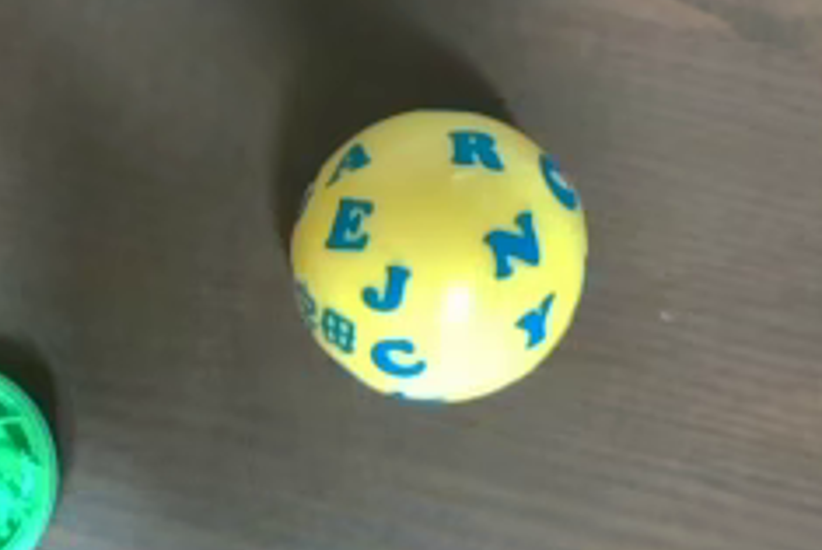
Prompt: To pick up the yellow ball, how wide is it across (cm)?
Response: approx. 6 cm

